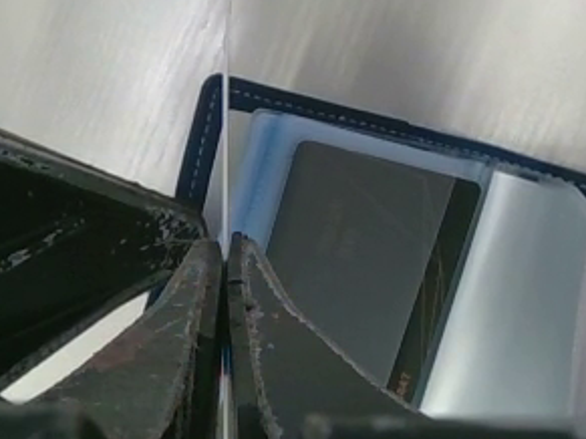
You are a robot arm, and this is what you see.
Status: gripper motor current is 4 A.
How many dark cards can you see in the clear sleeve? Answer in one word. One
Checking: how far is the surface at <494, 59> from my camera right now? Roughly 22.3 centimeters.
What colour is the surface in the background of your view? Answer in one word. White
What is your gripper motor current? It is 4 A.
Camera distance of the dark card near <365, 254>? 22.3 centimeters or so.
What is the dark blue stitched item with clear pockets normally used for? It is normally used for holding and protecting cards.
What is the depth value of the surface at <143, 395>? I'd estimate 7.9 centimeters.
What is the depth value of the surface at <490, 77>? It's about 22.4 centimeters away.
